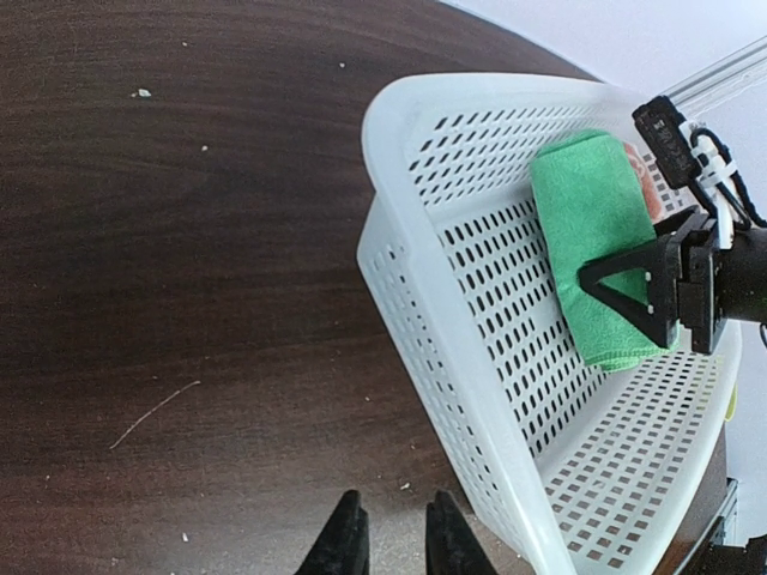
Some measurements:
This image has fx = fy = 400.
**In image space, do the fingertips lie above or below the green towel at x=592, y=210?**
In the picture, the fingertips are below the green towel at x=592, y=210.

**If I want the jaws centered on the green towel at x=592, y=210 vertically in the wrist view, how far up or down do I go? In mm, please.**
Target offset 42 millimeters up.

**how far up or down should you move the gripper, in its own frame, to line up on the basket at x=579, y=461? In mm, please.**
Go 117 millimeters down.

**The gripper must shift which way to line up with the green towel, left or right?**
Right for the green towel.

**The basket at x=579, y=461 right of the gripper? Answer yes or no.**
Yes

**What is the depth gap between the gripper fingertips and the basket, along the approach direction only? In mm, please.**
About 115 millimeters along the axis.

